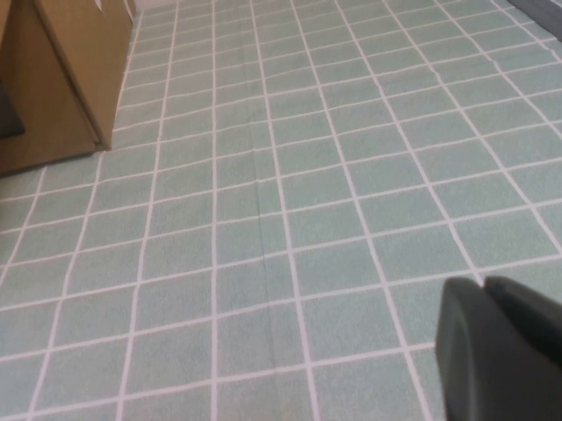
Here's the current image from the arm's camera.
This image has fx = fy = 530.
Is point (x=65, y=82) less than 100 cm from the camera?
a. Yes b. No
a.
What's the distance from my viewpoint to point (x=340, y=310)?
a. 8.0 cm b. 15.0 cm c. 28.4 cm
c.
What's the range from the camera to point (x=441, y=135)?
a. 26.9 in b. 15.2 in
b.
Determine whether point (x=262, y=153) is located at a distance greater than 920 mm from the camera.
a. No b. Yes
a.
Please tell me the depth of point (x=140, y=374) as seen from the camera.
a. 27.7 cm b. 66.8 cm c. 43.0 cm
a.
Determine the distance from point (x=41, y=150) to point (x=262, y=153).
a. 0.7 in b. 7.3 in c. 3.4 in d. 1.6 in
b.
